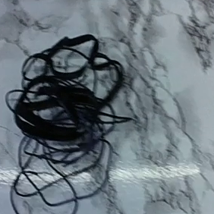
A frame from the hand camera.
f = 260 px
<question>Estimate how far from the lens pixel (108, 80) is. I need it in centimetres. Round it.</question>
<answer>Somewhere near 25 cm.</answer>
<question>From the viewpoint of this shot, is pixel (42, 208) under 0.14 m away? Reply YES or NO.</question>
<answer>NO</answer>
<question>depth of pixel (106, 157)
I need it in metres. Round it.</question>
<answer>Close to 0.23 m.</answer>
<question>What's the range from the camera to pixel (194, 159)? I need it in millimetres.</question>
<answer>235 mm.</answer>
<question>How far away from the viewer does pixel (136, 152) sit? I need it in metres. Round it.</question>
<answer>0.24 m or so.</answer>
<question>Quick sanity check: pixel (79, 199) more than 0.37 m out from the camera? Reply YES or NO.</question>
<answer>NO</answer>
